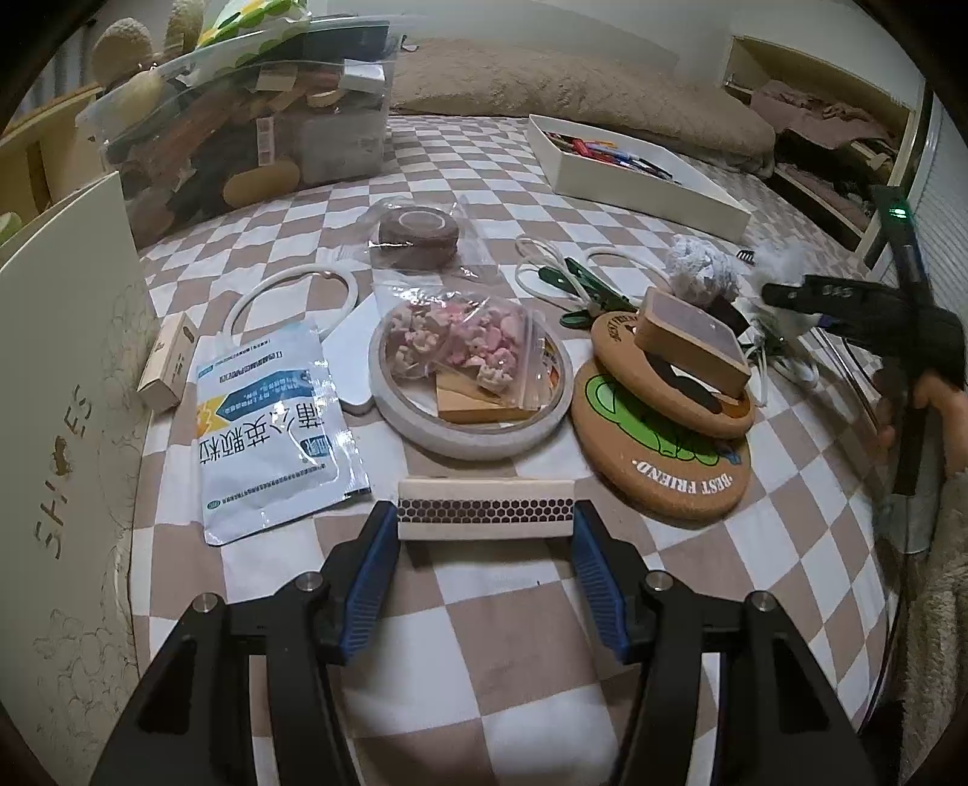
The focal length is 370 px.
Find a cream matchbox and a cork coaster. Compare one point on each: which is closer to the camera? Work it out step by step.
Cream matchbox: pixel (484, 517), depth ≈ 10.8 cm
Cork coaster: pixel (666, 460), depth ≈ 13.5 cm
Comparison: 10.8 < 13.5
Closer: cream matchbox
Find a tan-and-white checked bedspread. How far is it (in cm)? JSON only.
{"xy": [497, 629], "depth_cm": 10.2}
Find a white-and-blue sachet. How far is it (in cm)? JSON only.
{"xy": [273, 424], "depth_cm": 12.8}
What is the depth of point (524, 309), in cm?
17.2
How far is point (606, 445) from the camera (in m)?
0.138
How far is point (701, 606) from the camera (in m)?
0.067
